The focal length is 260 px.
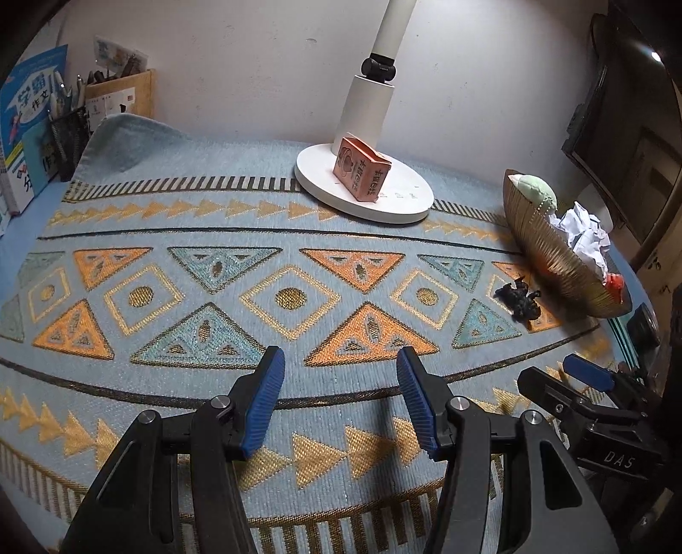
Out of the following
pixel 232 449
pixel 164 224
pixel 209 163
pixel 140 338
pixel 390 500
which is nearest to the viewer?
pixel 232 449

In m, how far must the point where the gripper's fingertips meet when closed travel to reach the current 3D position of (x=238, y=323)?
0.058

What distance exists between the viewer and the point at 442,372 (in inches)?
5.85

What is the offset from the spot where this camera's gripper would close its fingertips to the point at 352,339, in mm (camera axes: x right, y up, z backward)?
(9, 2, -21)

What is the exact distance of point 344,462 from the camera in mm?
104

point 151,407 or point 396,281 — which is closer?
point 151,407

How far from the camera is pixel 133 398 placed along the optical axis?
0.307 feet

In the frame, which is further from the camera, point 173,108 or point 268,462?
point 173,108

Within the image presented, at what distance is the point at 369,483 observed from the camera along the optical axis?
98 mm

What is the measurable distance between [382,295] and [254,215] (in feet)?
0.397

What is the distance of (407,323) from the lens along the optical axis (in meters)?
0.168

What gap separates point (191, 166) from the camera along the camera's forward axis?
235 mm

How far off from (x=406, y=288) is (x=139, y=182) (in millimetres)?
282

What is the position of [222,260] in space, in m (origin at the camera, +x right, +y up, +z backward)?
(-0.079, 0.016, -0.165)

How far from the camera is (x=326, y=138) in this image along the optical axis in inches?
12.57

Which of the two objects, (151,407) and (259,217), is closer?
(151,407)

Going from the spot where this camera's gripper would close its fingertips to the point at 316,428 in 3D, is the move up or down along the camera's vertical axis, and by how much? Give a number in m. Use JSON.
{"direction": "down", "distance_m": 0.035}

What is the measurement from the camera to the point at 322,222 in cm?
21.6

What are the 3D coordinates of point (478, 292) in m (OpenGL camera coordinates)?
(0.124, -0.007, -0.208)

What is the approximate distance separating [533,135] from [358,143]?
1.288ft

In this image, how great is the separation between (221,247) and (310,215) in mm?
82

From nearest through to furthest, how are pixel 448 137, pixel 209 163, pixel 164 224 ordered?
pixel 164 224, pixel 209 163, pixel 448 137

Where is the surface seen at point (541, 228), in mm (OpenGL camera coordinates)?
(202, 56, -198)

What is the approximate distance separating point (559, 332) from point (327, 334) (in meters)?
0.251

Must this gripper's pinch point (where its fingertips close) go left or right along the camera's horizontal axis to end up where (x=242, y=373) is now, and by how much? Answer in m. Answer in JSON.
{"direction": "left", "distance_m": 0.049}

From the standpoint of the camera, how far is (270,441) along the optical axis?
0.103 m

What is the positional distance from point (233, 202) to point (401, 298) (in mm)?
161
